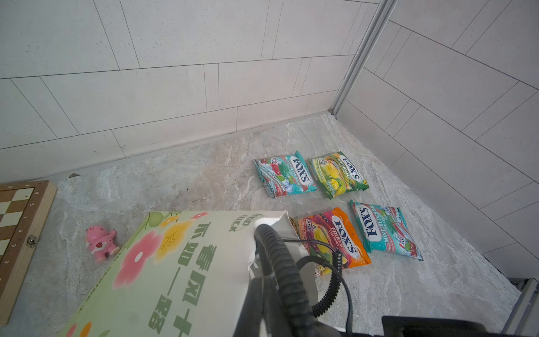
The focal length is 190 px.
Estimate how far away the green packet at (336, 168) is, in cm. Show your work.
Real span ~ 12.6 cm
Opposite edges: (332, 153), (343, 193)
Apparent span = sqrt((343 - 332)**2 + (193 - 153)**2) = 41 px
Distance = focal length * real span / apparent span = 190 * 12.6 / 41 = 58.4 cm
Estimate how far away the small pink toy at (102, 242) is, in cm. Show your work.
Real span ~ 5.9 cm
Opposite edges: (93, 226), (110, 254)
Apparent span = sqrt((110 - 93)**2 + (254 - 226)**2) = 33 px
Distance = focal length * real span / apparent span = 190 * 5.9 / 33 = 34.0 cm
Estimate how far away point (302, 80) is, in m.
0.64
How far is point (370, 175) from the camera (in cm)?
60.7
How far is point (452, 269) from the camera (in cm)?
46.0
